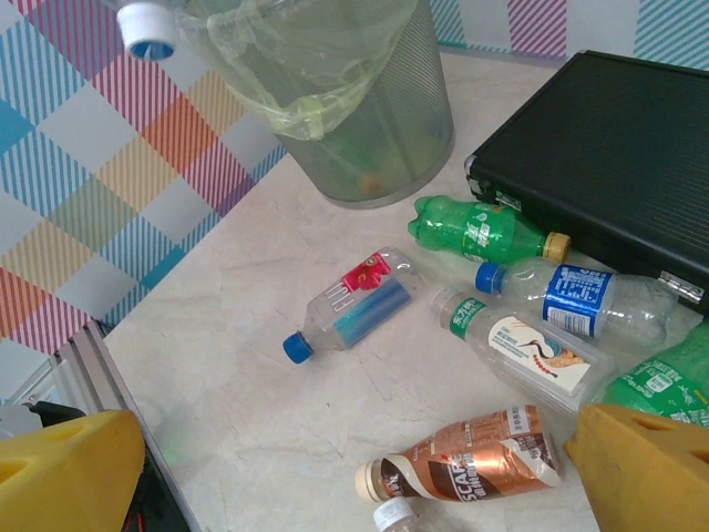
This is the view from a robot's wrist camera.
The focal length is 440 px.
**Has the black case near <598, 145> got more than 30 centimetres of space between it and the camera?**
yes

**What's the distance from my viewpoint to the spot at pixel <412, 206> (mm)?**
~555 millimetres

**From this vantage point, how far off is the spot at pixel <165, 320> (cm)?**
~62.7 centimetres

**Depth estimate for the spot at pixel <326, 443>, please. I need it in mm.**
~430 millimetres

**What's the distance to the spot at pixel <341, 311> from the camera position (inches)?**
~17.6 inches

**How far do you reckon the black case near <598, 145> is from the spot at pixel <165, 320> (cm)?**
~58.2 centimetres

